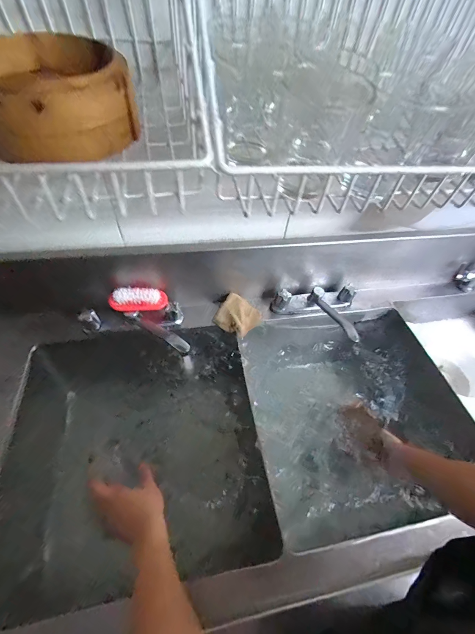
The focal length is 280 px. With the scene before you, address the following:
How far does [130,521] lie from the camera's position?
492 mm

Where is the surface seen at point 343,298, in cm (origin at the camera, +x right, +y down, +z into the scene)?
(32.6, -5.7, 87.7)

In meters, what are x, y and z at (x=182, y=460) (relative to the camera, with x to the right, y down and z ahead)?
(-0.114, 0.296, 0.588)

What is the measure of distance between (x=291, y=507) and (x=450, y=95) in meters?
0.862

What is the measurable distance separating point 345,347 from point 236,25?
75.9 centimetres

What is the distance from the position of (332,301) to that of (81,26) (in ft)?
2.518

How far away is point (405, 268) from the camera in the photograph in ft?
2.871

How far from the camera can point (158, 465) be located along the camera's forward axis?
1.868 ft

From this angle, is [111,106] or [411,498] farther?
[411,498]

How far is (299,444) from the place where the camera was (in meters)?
0.650

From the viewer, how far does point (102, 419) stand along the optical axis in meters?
0.587

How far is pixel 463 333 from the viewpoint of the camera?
3.428 feet

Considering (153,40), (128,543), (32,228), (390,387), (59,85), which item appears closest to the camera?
(59,85)

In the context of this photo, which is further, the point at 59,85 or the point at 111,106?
the point at 111,106

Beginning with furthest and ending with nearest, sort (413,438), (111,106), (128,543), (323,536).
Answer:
1. (413,438)
2. (323,536)
3. (128,543)
4. (111,106)

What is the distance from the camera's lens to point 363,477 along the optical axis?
619 mm

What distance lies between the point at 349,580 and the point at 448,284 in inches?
34.85

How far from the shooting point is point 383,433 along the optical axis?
713mm

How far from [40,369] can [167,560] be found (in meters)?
0.507

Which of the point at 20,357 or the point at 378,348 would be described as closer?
the point at 20,357

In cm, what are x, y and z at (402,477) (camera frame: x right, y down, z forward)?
(35.8, 34.8, 61.6)

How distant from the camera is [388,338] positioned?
0.877 metres

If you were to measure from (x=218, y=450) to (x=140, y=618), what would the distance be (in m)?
0.272
